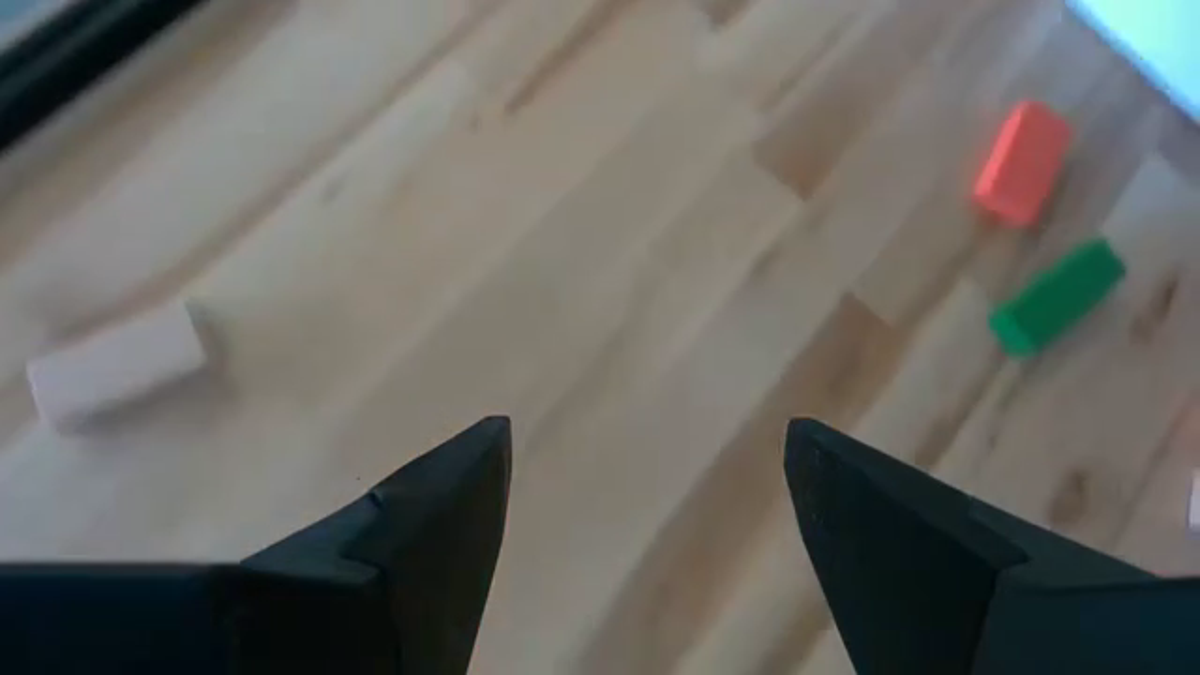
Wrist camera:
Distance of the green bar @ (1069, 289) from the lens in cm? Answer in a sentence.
It's roughly 31 cm from the lens.
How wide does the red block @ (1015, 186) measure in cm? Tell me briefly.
About 4 cm.
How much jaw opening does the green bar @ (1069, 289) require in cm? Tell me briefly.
Around 3 cm across.
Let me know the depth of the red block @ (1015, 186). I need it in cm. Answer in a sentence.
It's about 31 cm away.
